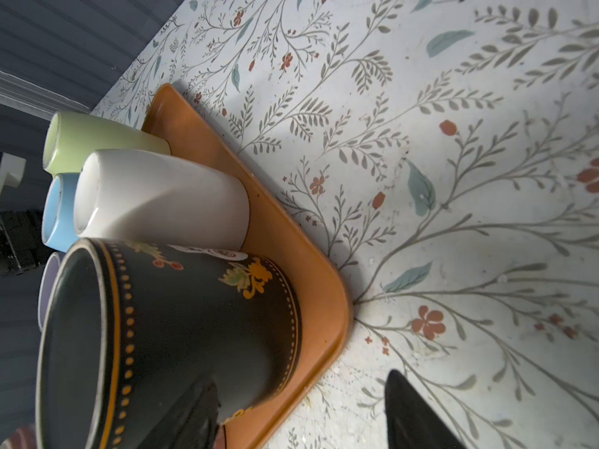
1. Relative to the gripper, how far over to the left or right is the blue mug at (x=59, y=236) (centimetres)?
From here, 18.8 centimetres to the left.
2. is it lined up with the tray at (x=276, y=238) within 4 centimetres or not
Yes
